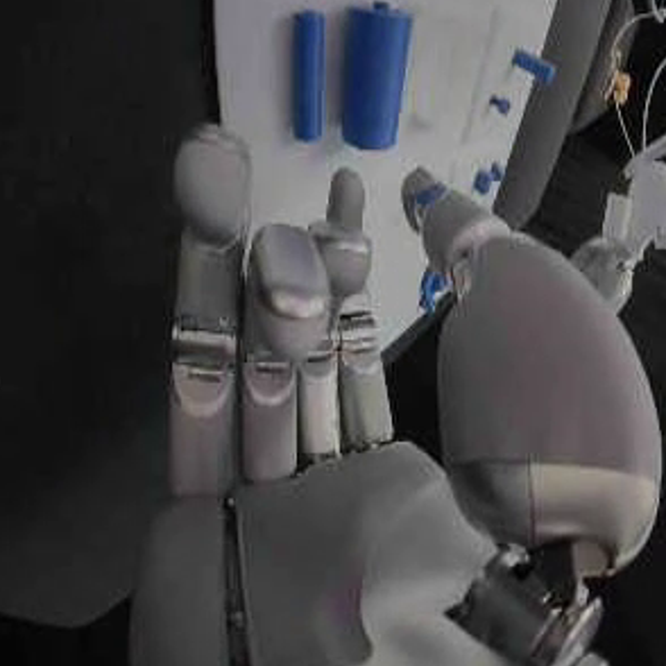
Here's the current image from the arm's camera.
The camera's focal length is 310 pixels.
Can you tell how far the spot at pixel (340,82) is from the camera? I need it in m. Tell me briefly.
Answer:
Roughly 0.145 m from the viewpoint.
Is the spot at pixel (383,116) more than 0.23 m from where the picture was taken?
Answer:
no
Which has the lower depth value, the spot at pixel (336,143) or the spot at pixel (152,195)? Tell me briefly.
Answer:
The spot at pixel (152,195), I think.
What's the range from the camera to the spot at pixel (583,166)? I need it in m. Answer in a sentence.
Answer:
It's roughly 1.689 m from the lens.
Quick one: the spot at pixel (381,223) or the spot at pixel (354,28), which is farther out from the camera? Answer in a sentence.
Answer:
The spot at pixel (381,223), it's more distant.
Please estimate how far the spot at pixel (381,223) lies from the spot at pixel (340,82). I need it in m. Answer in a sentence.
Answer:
It's about 0.113 m.
